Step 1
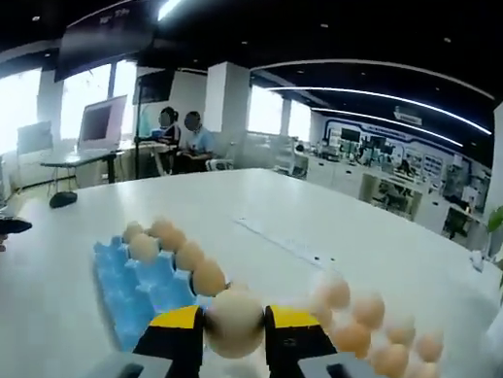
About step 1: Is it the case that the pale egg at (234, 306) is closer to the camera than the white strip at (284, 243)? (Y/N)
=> Y
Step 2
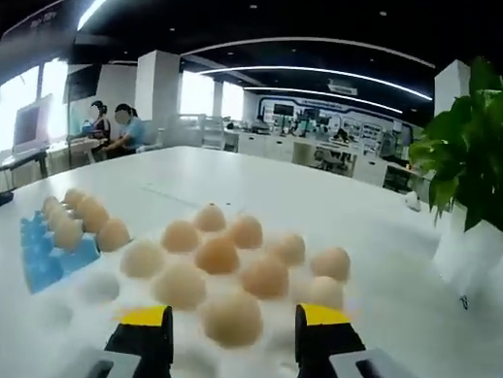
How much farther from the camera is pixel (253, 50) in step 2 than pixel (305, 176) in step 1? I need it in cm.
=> 87.8cm
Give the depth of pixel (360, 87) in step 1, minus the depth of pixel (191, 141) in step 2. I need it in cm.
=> 193.8cm
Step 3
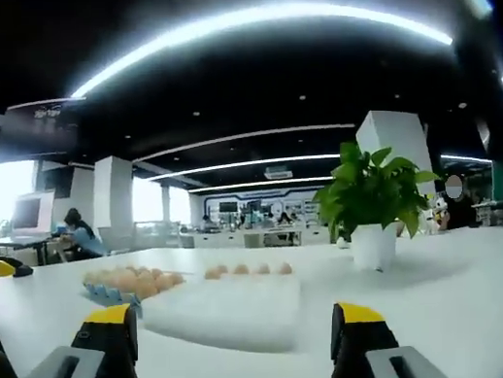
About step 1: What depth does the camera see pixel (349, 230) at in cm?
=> 49.8cm
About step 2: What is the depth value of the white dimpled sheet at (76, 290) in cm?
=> 11.0cm
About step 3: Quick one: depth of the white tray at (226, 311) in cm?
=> 24.3cm
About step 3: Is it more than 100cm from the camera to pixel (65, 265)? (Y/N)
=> N
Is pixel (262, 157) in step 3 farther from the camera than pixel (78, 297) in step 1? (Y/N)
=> Y
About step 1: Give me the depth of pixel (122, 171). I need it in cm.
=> 186.1cm
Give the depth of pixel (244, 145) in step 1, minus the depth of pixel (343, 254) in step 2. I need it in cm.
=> 195.3cm
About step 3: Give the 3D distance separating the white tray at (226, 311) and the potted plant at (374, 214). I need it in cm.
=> 40.9cm
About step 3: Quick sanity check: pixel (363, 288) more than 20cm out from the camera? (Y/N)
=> Y
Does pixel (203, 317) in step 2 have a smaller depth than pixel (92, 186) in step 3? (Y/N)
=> Y
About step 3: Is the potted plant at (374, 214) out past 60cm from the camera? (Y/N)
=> N
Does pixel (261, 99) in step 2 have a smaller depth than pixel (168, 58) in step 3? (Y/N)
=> N
